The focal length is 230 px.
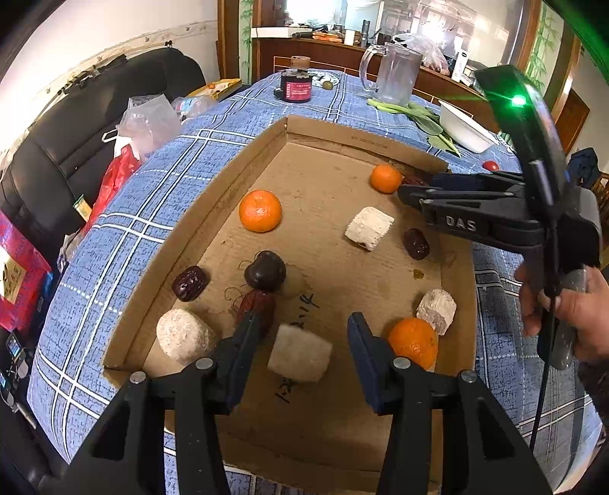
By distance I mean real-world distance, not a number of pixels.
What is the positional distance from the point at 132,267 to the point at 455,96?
1128 millimetres

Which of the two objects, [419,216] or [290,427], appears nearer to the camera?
[290,427]

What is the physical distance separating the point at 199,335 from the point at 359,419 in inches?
4.17

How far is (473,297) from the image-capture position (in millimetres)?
129

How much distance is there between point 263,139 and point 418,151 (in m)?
0.171

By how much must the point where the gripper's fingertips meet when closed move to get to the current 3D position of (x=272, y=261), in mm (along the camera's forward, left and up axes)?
(17, 19, 31)

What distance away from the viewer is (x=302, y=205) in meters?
0.205

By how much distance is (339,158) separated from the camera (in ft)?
0.829

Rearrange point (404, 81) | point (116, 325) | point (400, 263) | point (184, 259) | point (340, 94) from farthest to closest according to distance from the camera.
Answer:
point (340, 94) → point (404, 81) → point (400, 263) → point (184, 259) → point (116, 325)

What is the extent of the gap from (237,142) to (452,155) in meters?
0.303

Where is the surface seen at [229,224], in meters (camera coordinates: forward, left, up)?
(0.187, 0.062, 0.027)

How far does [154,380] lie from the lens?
6.7 cm

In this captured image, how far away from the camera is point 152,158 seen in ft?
0.762

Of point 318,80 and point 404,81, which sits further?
point 318,80

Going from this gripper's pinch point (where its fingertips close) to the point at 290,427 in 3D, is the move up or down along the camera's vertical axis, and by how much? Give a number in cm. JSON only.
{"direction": "down", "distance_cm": 6.5}

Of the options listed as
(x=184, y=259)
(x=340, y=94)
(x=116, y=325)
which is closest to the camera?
(x=116, y=325)

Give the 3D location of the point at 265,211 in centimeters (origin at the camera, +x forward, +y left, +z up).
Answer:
(16.8, 2.8, 3.3)

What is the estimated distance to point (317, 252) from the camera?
178mm

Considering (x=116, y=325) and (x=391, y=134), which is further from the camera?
(x=391, y=134)

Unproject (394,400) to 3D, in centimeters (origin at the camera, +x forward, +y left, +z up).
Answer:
(6.2, -3.0, -4.7)

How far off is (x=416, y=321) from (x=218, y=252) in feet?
0.485

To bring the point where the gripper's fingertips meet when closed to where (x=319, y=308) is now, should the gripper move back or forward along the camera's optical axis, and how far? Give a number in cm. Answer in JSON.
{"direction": "forward", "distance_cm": 2.2}

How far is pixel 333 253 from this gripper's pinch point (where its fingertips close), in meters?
0.065

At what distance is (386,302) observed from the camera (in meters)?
0.159

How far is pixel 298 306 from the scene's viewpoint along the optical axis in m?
0.153

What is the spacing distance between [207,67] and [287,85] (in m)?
1.156

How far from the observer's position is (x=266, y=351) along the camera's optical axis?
0.134 meters
